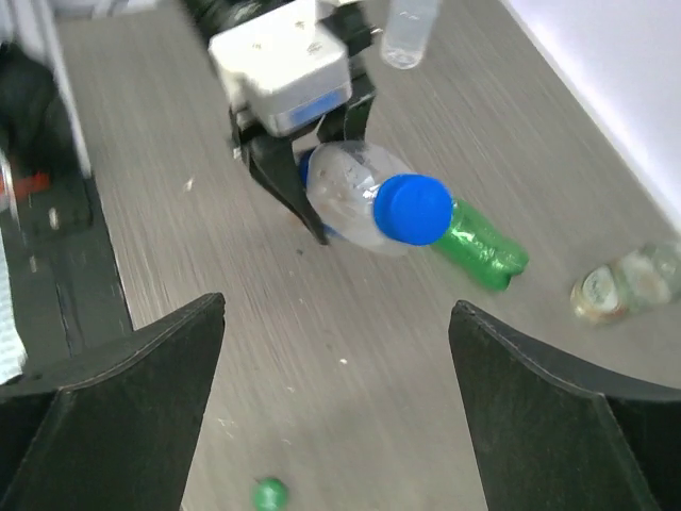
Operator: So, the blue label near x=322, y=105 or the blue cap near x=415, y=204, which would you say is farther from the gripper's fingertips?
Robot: blue label
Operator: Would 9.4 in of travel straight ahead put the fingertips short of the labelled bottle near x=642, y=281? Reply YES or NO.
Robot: NO.
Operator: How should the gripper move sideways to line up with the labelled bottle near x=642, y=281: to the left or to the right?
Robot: right
